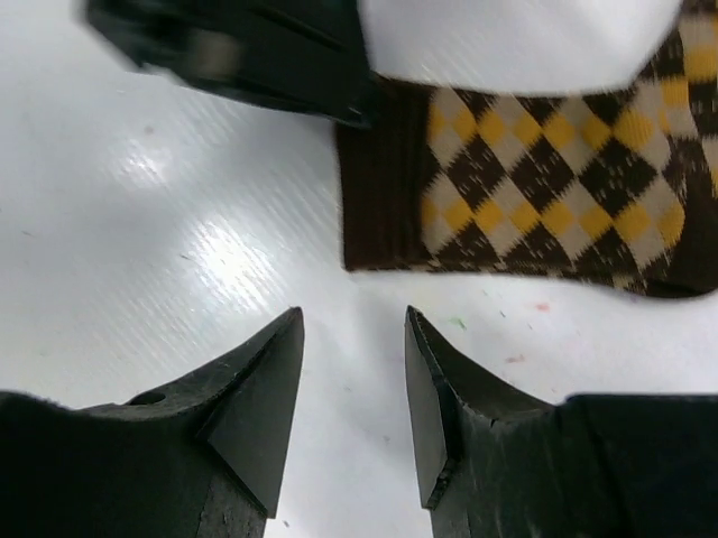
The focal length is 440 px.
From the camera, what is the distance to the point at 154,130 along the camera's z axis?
0.207 m

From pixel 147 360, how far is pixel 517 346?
0.575 ft

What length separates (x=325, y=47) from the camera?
0.139 metres

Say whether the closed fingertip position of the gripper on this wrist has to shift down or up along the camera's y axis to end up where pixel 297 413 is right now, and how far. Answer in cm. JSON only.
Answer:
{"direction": "down", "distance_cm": 5.1}

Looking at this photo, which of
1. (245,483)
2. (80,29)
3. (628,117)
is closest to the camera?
(245,483)

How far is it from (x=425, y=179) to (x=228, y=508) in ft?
0.516

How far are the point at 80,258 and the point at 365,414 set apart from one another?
0.510 feet

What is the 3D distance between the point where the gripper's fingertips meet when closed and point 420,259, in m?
0.063

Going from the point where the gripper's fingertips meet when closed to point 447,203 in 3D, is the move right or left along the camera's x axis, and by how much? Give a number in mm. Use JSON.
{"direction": "right", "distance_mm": 41}

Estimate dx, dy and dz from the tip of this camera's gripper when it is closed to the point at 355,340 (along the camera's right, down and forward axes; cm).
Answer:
(-0.1, 1.6, 5.7)

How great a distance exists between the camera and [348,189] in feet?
0.667

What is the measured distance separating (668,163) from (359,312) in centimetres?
14.7

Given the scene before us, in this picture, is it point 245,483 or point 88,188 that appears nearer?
point 245,483

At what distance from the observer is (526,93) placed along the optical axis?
0.656 ft

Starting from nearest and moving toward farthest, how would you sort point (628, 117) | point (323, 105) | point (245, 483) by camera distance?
point (245, 483), point (323, 105), point (628, 117)

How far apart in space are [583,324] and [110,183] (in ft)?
0.761

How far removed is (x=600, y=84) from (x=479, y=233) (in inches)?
3.44

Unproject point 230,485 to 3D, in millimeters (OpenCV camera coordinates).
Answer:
(-24, 38, 76)

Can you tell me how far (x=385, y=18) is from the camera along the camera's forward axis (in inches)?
7.95

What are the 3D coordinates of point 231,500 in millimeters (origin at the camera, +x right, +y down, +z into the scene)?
(-24, 41, 77)

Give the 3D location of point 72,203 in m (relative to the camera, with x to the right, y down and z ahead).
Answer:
(-0.142, -0.030, 0.210)

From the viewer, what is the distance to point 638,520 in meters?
0.029

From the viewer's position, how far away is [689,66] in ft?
0.613

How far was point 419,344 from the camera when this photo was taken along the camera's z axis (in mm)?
109

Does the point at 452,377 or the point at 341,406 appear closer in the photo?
the point at 452,377

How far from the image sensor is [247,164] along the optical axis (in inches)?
8.12
